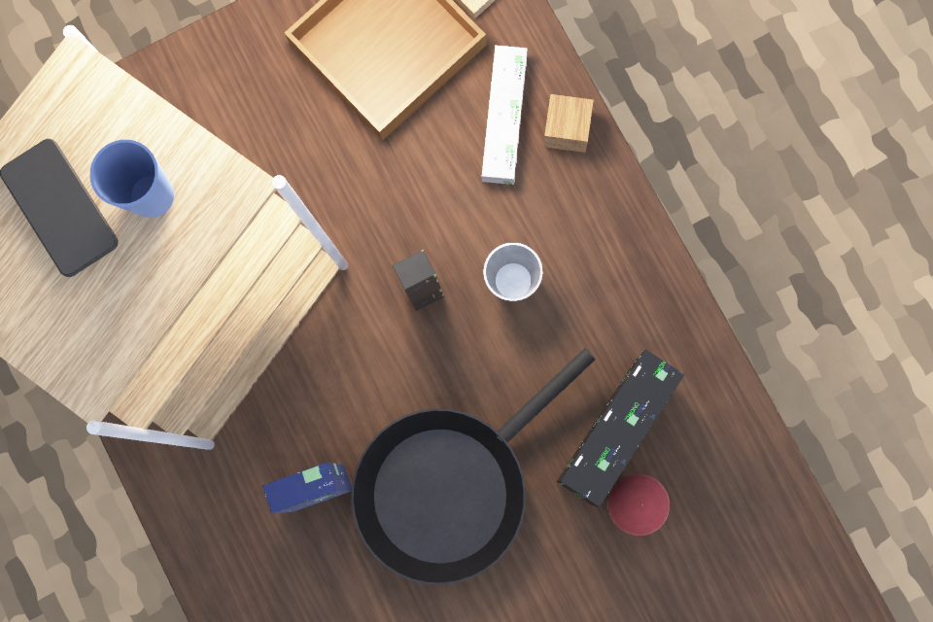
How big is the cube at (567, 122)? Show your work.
True size ≈ 7.3 cm
Edge pixels: (564, 148), (571, 97)
Apparent size = sqrt((571 - 564)^2 + (148 - 97)^2) = 51 px
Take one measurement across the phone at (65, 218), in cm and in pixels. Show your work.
True size ≈ 14.1 cm
Edge pixels: (24, 153), (93, 262)
Apparent size = sqrt((93 - 24)^2 + (262 - 153)^2) = 129 px
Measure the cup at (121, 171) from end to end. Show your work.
True size ≈ 9.1 cm
Edge pixels: (92, 161), (173, 190)
Apparent size = sqrt((173 - 92)^2 + (190 - 161)^2) = 86 px
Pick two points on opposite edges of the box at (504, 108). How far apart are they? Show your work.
True size ≈ 20.0 cm
Edge pixels: (497, 182), (511, 46)
Apparent size = sqrt((511 - 497)^2 + (182 - 46)^2) = 137 px
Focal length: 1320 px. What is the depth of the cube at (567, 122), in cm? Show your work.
Depth = focal length * true size / apparent size = 1320 * 7.3 / 51 = 188.9 cm
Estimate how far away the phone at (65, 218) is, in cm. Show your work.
Depth = focal length * true size / apparent size = 1320 * 14.1 / 129 = 144.3 cm
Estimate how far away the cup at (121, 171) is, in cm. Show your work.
Depth = focal length * true size / apparent size = 1320 * 9.1 / 86 = 139.7 cm
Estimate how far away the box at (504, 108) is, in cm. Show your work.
Depth = focal length * true size / apparent size = 1320 * 20.0 / 137 = 192.7 cm
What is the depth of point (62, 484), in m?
2.640
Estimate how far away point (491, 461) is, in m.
1.855
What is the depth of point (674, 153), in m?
2.685
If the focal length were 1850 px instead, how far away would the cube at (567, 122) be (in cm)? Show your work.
Depth = focal length * true size / apparent size = 1850 * 7.3 / 51 = 264.8 cm
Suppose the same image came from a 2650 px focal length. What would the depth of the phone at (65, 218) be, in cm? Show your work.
Depth = focal length * true size / apparent size = 2650 * 14.1 / 129 = 289.7 cm
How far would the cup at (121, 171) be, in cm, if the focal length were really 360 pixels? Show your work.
Depth = focal length * true size / apparent size = 360 * 9.1 / 86 = 38.1 cm
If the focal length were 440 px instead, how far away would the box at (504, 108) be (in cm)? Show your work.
Depth = focal length * true size / apparent size = 440 * 20.0 / 137 = 64.2 cm
